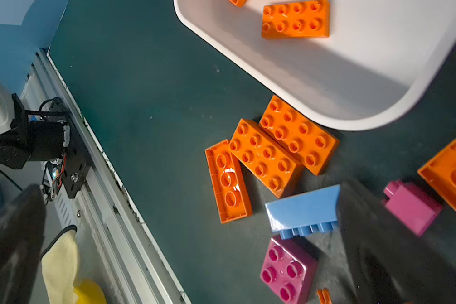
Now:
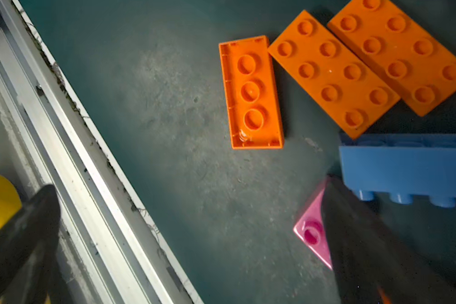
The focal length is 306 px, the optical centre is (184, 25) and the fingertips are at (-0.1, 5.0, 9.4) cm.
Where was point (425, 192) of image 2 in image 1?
[314, 222]
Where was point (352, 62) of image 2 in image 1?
[267, 146]
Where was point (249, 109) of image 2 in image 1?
[227, 191]
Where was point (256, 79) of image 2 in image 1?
[229, 170]
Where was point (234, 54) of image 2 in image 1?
[215, 155]
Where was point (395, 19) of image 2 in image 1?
[287, 114]
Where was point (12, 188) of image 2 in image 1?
[100, 291]
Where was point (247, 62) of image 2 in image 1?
[223, 159]
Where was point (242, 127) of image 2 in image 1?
[225, 206]
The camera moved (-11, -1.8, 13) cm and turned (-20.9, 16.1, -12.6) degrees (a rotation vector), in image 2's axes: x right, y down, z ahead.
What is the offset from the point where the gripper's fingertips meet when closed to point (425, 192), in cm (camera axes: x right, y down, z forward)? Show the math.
Same point in image 1: (314, 222)
Lens distortion: small
Without the rotation = (314, 222) rotated by (20.9, -16.1, 12.6) degrees = (184, 93)
Shift in x = 184 - 425 = -241 px
Pixels from centre = 184 - 184 = 0 px
Depth = (focal length × move right - pixels from centre × move ahead) / shift = (306 × (-11) - 0 × 13) / (-241) = (-3366 - 0) / (-241) = -3366 / (-241) = 14.0 cm
Right of the camera ≈ 11.1 cm
Down from the camera ≈ 7.2 cm
Offset = (right, down, depth) - fingertips = (11.1, 7.2, 14.0) - (-0.1, 5.0, 9.4) = (11.2, 2.2, 4.6) cm
Between the fingers? no
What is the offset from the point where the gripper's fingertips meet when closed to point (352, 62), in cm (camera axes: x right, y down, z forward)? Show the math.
Same point in image 1: (267, 146)
Lens distortion: small
Without the rotation = (267, 146) rotated by (20.9, -16.1, 12.6) degrees = (162, 32)
Shift in x = 162 - 352 = -190 px
Pixels from centre = 162 - 184 = -22 px
Depth = (focal length × move right - pixels from centre × move ahead) / shift = (306 × (-11) - (-22) × 13) / (-190) = (-3366 - (-286)) / (-190) = -3080 / (-190) = 16.2 cm
Right of the camera = (x - centre x) × depth / focal length = (352 - 184) × 16.2 / 306 = 8.9 cm
Down from the camera = (y - centre y) × depth / focal length = (62 - 25) × 16.2 / 306 = 2.0 cm
Offset = (right, down, depth) - fingertips = (8.9, 2.0, 16.2) - (-0.1, 5.0, 9.4) = (9.0, -3.0, 6.8) cm
Between the fingers? no
